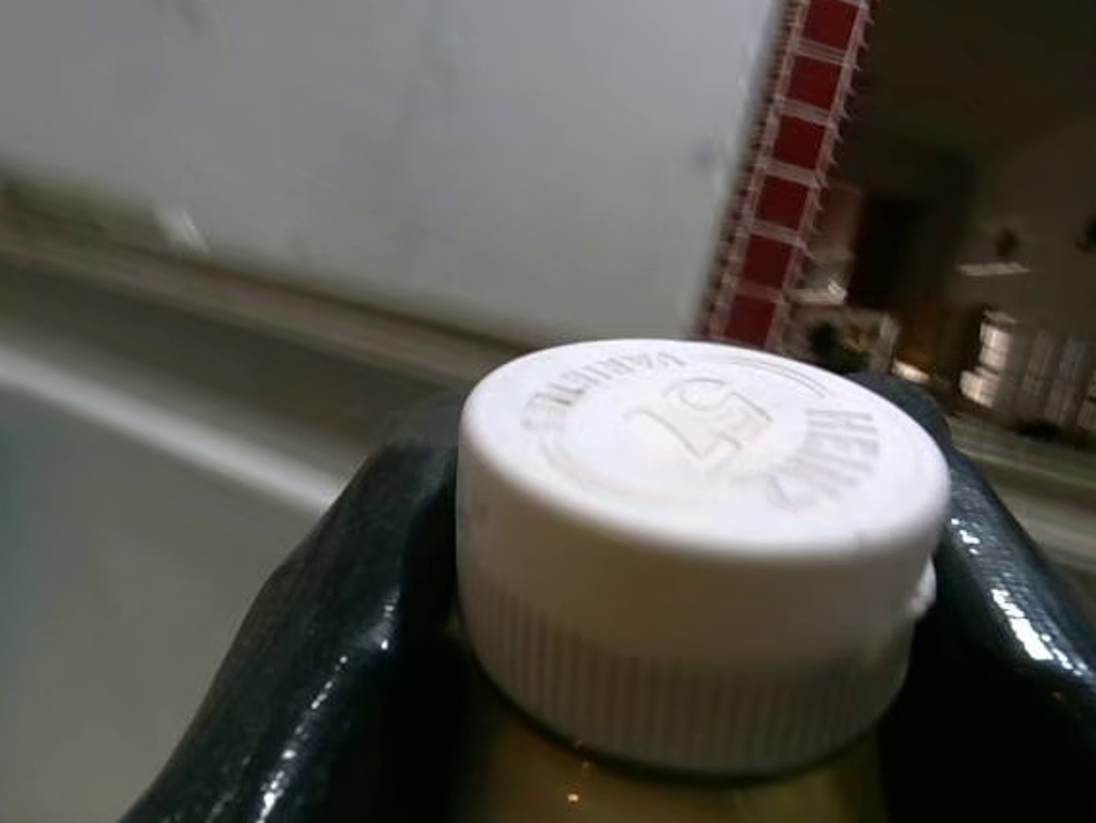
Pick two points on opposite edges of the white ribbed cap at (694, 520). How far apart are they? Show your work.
True size ≈ 3.8 cm
Opposite edges: (652, 759), (725, 345)
Size in pixels = sqrt((725 - 652)^2 + (759 - 345)^2) = 420 px
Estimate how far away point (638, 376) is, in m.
0.071
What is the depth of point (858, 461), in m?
0.062
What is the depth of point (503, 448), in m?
0.059
